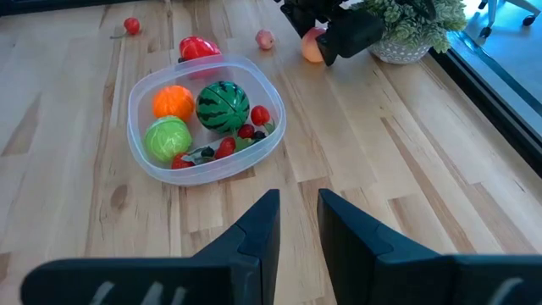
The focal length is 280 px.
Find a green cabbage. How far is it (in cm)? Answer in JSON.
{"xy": [168, 137], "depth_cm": 29.4}
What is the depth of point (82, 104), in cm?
38.7
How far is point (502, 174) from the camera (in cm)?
32.2
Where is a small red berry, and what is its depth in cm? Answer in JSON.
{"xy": [131, 26], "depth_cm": 47.4}
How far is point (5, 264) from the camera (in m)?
0.264
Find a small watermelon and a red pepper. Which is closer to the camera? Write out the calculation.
Small watermelon: pixel (222, 104), depth ~ 30.0 cm
Red pepper: pixel (196, 46), depth ~ 38.2 cm
Comparison: 30.0 < 38.2
Answer: small watermelon
